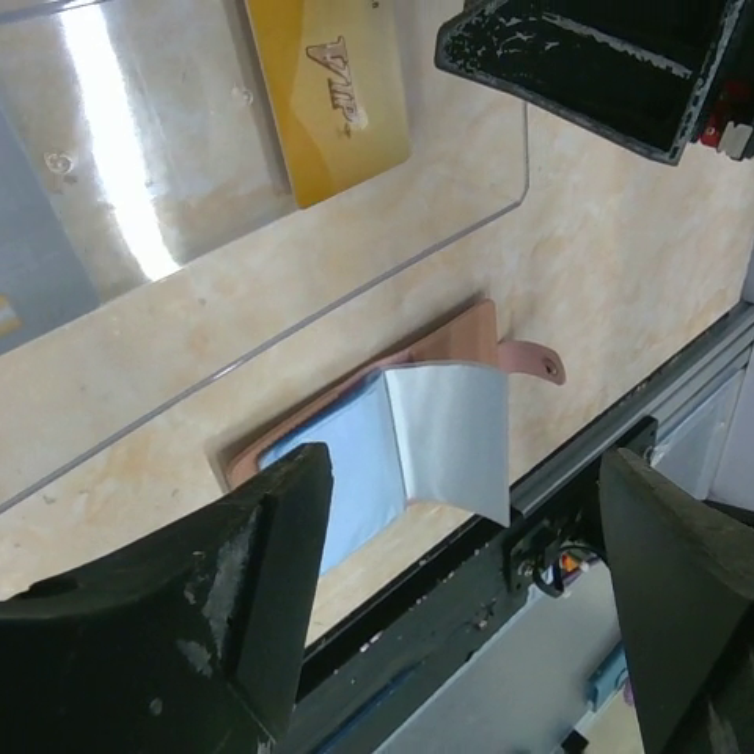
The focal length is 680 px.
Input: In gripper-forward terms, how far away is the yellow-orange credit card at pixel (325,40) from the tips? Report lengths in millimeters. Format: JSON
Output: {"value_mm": 154}
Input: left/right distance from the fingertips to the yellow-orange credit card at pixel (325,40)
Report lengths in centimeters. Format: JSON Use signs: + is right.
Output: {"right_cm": -4.6}
